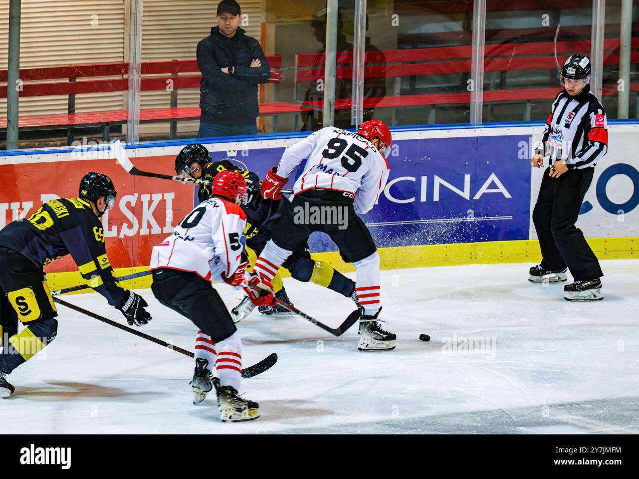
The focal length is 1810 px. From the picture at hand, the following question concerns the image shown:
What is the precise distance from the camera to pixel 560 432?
24.0 ft

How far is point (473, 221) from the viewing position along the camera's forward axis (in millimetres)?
14132

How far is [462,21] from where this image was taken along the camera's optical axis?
14382 mm

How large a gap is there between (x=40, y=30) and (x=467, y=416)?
539 cm

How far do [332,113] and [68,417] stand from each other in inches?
264

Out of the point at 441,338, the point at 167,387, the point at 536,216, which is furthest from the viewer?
the point at 536,216

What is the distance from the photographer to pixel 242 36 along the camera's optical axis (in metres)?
13.2

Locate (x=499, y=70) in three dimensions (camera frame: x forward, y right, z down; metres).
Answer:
(14.63, 1.46, -1.37)

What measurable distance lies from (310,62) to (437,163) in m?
1.26

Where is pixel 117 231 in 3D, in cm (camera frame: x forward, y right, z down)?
(1234, -138, -5)

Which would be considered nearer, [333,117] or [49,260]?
[49,260]

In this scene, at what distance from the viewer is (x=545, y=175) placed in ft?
41.8

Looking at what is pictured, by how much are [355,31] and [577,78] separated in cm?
249

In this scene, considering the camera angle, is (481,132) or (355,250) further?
(481,132)

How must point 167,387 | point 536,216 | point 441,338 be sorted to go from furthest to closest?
point 536,216
point 441,338
point 167,387

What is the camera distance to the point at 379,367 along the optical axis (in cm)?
927

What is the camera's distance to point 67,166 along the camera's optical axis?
39.6 ft

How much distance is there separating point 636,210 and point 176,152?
12.9 ft

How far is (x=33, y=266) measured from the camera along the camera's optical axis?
8212mm

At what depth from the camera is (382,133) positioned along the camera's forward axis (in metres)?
10.4

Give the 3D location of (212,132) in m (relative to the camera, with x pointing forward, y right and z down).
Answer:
(13.20, -0.78, -0.78)

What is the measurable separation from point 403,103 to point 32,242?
654 cm
